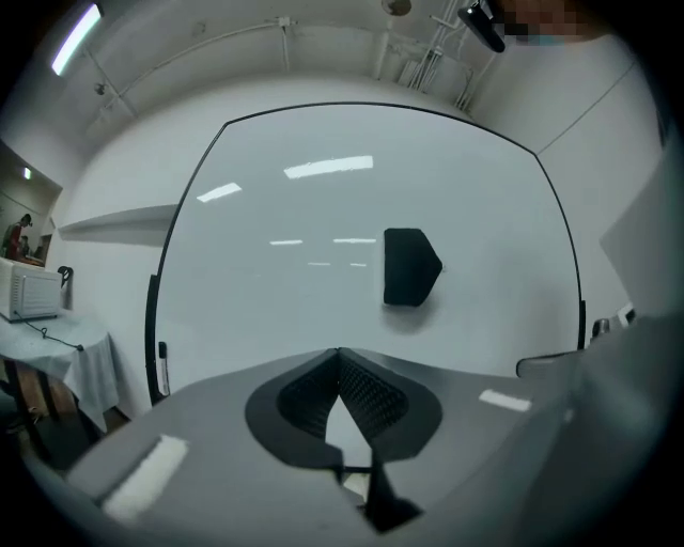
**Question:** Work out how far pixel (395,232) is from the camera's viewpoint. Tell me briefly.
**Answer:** The estimated depth of pixel (395,232) from the camera is 0.240 m.

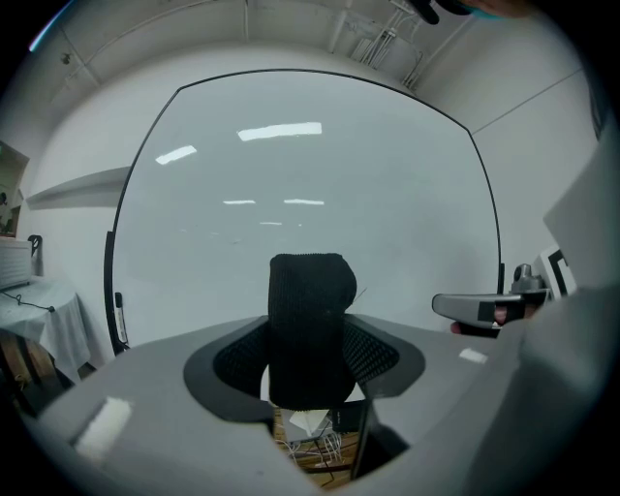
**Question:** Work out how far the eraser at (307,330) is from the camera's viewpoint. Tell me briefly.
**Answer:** The estimated depth of the eraser at (307,330) from the camera is 0.082 m.

